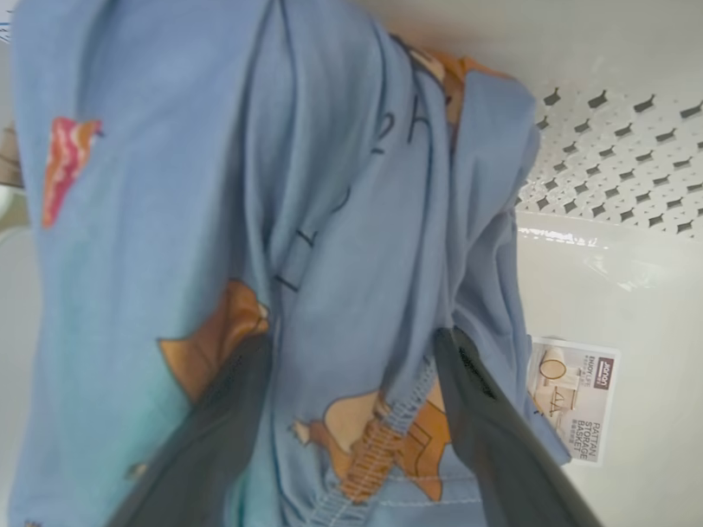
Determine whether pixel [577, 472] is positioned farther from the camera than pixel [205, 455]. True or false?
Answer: true
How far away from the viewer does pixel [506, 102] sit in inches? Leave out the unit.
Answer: 3.7
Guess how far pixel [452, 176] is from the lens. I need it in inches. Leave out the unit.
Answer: 3.6
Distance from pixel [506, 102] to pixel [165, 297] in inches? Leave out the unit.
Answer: 3.1
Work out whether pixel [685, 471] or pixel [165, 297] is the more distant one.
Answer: pixel [685, 471]
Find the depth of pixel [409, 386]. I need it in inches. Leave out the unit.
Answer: 3.8
